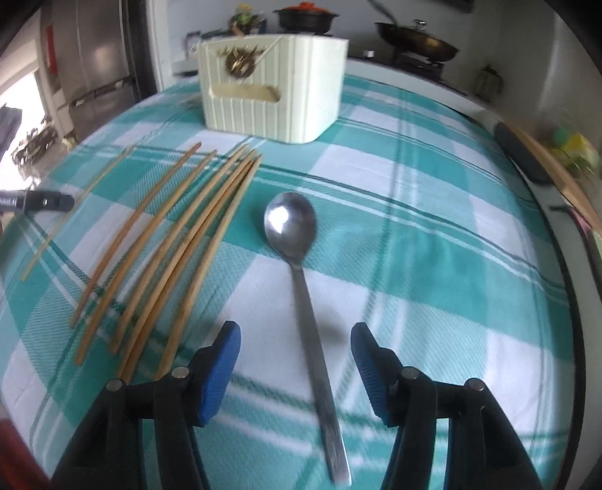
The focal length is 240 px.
Operator: closer one? the metal spoon @ 302,297 / the table @ 434,234
Robot: the metal spoon
Operator: closer one? the surface at 261,78 / the surface at 341,71
Robot: the surface at 261,78
Operator: closer one? the surface at 118,110 / the surface at 102,217
Robot: the surface at 102,217
Operator: closer one? the surface at 139,385 / the surface at 267,295
Robot: the surface at 139,385
Operator: Measure the surface at 118,110 to the table @ 434,234, straight line.
Robot: 1.244 m
Operator: Give me the depth of the surface at 266,278.
Robot: 0.146 m
